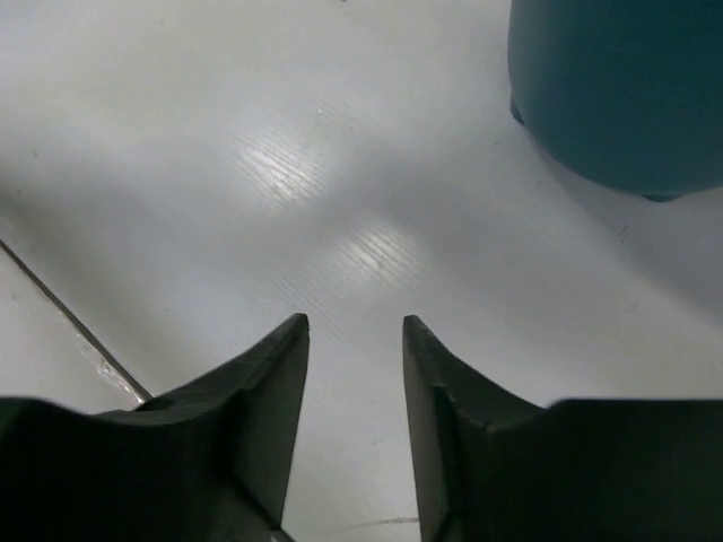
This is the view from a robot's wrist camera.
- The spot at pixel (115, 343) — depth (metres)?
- 0.385 m
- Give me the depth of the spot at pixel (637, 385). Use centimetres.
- 31.1 cm
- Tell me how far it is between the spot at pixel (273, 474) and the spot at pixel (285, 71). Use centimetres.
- 38.0 cm
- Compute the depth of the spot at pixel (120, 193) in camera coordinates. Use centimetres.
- 40.7 cm
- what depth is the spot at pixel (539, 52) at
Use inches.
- 9.3 in
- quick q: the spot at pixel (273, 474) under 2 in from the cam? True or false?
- False
